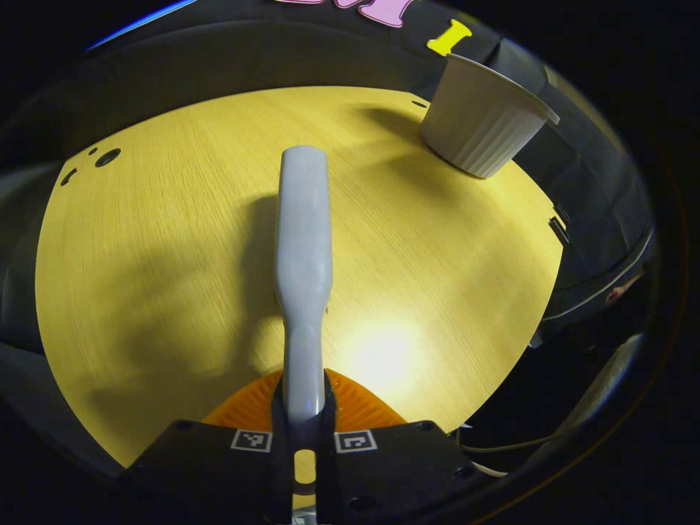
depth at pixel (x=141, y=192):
7 in
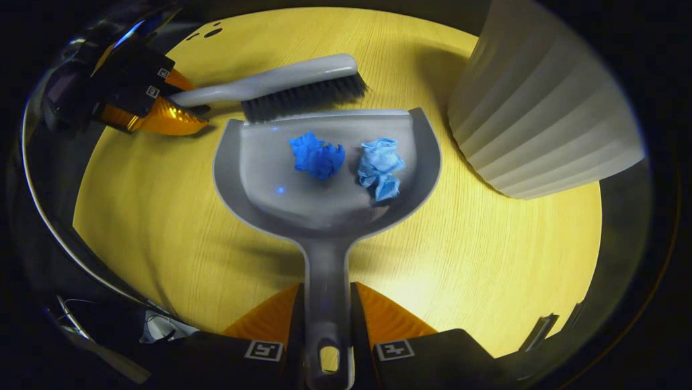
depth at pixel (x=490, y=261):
7 in
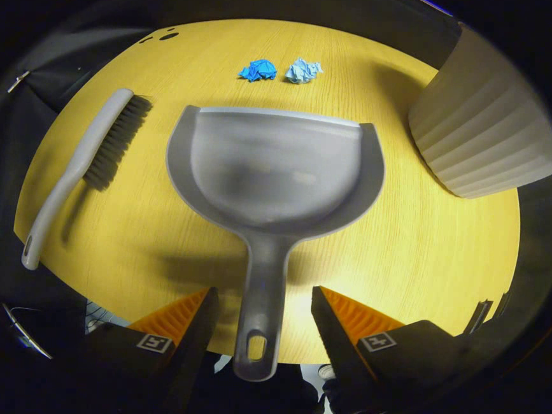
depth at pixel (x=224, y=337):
6 in
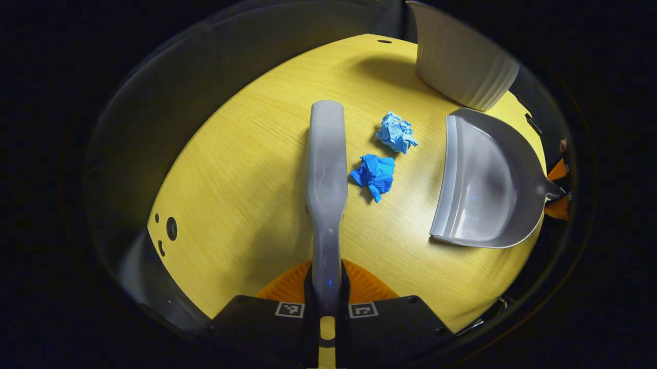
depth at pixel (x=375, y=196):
7 in
